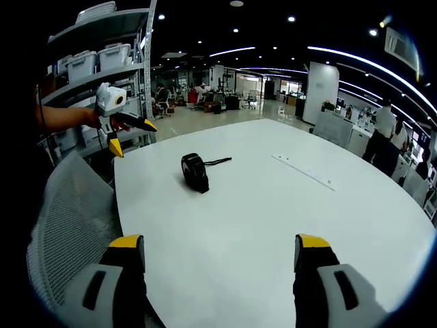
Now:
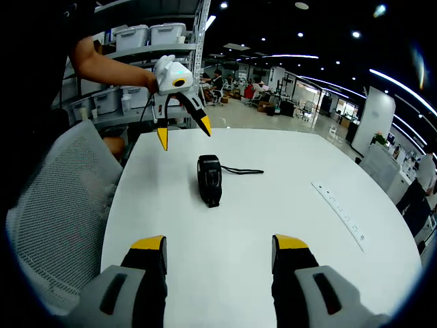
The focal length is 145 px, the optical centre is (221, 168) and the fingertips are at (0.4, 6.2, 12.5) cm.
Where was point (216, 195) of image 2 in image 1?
[204, 182]
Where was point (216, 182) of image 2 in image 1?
[202, 171]
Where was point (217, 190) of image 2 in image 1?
[204, 178]
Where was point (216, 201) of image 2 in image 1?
[206, 187]
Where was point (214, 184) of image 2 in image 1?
[201, 173]
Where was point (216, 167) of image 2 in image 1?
[199, 160]
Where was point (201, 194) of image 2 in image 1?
[191, 186]
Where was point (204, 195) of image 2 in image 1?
[194, 185]
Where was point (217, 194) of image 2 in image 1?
[205, 181]
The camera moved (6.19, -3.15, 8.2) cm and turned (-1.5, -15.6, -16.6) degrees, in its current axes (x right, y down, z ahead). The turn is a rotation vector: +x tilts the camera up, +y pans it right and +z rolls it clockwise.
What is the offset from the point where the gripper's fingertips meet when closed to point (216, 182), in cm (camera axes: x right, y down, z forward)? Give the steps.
Match in image 1: (202, 171)
Lens distortion: small
With the camera's turn undone = (202, 171) rotated by (1.5, 15.6, 16.6) degrees = (242, 167)
Disparity in x = 242 - 216 = 26 px
Pixels from centre = 242 - 221 = 21 px
Depth = (focal length · move right - pixels from centre · move ahead) / disparity = (145 · 6.19 - 21 · 8.2) / 26 = (897.55 - 172.2) / 26 = 725.35 / 26 = 27.9 cm
Right of the camera = (x - centre x) · depth / focal length = (216 - 221) · 27.9 / 145 = -1.0 cm
Down from the camera = (y - centre y) · depth / focal length = (182 - 168) · 27.9 / 145 = 2.7 cm
Offset = (right, down, depth) - fingertips = (-1.0, 2.7, 27.9) - (0.4, 6.2, 12.5) = (-1.4, -3.5, 15.4) cm
Between the fingers? no
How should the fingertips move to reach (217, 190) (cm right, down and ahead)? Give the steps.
Match in image 1: (204, 178)
Lens distortion: small
With the camera's turn undone = (204, 178) rotated by (1.5, 15.6, 16.6) degrees = (242, 175)
Disparity in x = 242 - 217 = 25 px
Pixels from centre = 242 - 221 = 21 px
Depth = (focal length · move right - pixels from centre · move ahead) / disparity = (145 · 6.19 - 21 · 8.2) / 25 = (897.55 - 172.2) / 25 = 725.35 / 25 = 29.0 cm
Right of the camera = (x - centre x) · depth / focal length = (217 - 221) · 29.0 / 145 = -0.8 cm
Down from the camera = (y - centre y) · depth / focal length = (190 - 168) · 29.0 / 145 = 4.4 cm
Offset = (right, down, depth) - fingertips = (-0.8, 4.4, 29.0) - (0.4, 6.2, 12.5) = (-1.2, -1.8, 16.5) cm
Between the fingers? no
